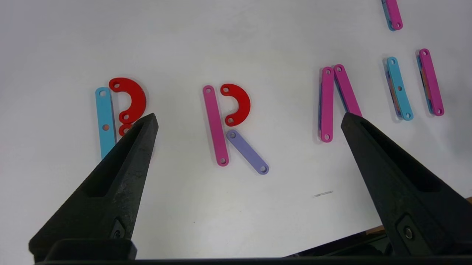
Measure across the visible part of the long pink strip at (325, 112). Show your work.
Real span ~ 13.1 cm
Opposite edges: (325, 142), (327, 67)
Apparent span = sqrt((327 - 325)**2 + (142 - 67)**2) = 75 px
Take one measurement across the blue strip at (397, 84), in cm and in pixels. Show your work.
Real span ~ 12.0 cm
Opposite edges: (390, 57), (408, 120)
Apparent span = sqrt((408 - 390)**2 + (120 - 57)**2) = 66 px
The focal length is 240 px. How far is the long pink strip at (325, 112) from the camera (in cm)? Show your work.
Depth = focal length * real span / apparent span = 240 * 13.1 / 75 = 41.9 cm
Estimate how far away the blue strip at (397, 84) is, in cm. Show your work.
Depth = focal length * real span / apparent span = 240 * 12.0 / 66 = 43.6 cm
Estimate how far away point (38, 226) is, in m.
0.318
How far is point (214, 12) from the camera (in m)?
0.405
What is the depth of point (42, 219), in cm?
32.0
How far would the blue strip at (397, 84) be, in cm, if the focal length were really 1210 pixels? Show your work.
Depth = focal length * real span / apparent span = 1210 * 12.0 / 66 = 220.0 cm
